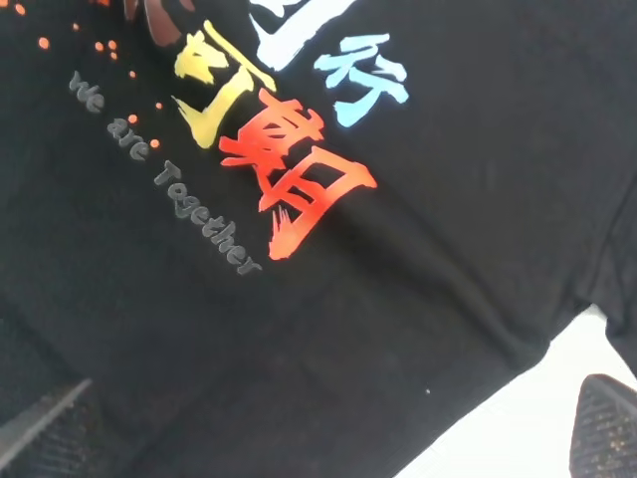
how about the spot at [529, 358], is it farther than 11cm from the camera yes
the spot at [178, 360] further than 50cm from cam no
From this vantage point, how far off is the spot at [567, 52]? approx. 27.7cm
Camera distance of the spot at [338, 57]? approx. 28.2cm
